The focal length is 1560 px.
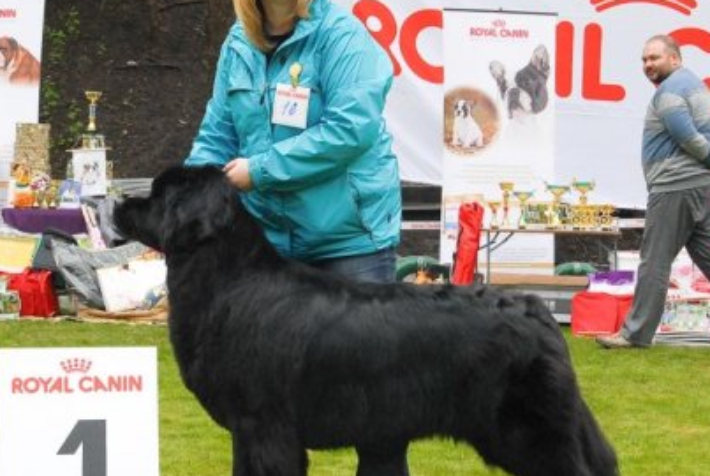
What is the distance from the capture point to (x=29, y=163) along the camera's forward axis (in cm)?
1000

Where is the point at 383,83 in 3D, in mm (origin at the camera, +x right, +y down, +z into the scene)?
(77, -423, 4299)

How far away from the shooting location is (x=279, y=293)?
411 centimetres

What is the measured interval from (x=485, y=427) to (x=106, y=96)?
12.1m

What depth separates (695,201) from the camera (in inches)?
325

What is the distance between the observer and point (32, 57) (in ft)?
34.2

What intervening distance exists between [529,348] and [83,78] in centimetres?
1250

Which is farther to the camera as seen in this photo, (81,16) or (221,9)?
(81,16)

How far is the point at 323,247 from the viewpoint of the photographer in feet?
14.5

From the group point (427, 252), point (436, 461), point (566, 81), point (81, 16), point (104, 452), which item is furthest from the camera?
point (81, 16)

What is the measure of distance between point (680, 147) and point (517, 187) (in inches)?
80.4

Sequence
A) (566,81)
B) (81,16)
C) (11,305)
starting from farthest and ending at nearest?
1. (81,16)
2. (566,81)
3. (11,305)

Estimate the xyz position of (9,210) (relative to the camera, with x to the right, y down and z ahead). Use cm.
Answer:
(-216, -17, 970)

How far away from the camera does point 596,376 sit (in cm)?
758

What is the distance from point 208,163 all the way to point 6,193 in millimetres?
5971

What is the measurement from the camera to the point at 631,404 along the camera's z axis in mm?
6868

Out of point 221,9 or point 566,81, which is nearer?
point 566,81

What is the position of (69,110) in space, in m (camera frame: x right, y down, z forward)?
(-2.83, -1.27, 15.42)

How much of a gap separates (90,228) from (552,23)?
3225 mm

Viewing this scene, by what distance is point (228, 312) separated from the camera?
4109mm

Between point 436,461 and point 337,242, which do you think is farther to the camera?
point 436,461

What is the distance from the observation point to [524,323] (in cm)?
408

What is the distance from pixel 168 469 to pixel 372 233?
140cm
